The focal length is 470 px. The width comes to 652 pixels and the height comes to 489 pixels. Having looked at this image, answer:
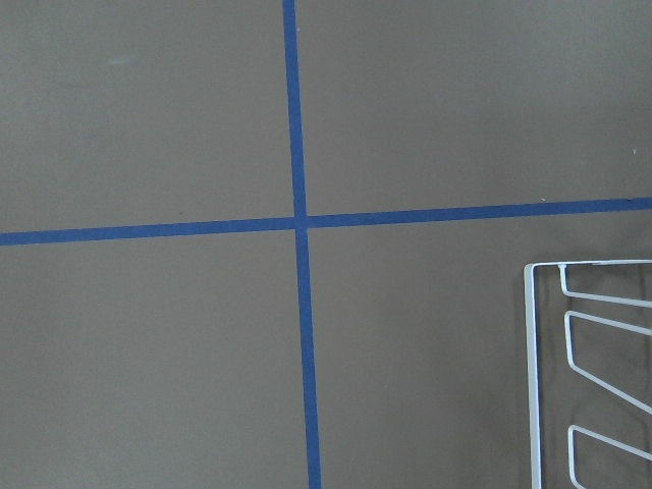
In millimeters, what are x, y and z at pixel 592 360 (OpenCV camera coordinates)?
(215, 92, 382)

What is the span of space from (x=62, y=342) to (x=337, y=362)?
229 mm

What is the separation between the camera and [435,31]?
15.58 inches

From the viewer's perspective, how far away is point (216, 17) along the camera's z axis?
0.40m

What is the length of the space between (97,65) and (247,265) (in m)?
0.21

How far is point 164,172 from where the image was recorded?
1.294 ft

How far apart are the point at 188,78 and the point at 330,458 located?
33.5 cm

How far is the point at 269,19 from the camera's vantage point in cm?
39.8

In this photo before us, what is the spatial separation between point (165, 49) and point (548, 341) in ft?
1.31

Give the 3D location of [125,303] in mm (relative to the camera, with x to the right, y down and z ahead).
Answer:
(-166, 47, 392)

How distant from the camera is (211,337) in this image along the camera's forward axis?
389 mm

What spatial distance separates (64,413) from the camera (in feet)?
1.28

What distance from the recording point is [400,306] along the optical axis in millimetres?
387

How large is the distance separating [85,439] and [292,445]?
172 millimetres

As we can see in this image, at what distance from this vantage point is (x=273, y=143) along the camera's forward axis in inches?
15.50

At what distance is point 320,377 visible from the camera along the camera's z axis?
0.39 m

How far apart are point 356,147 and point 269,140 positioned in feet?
0.24

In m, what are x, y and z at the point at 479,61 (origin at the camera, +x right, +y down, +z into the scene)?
(0.128, -0.154, 0.394)
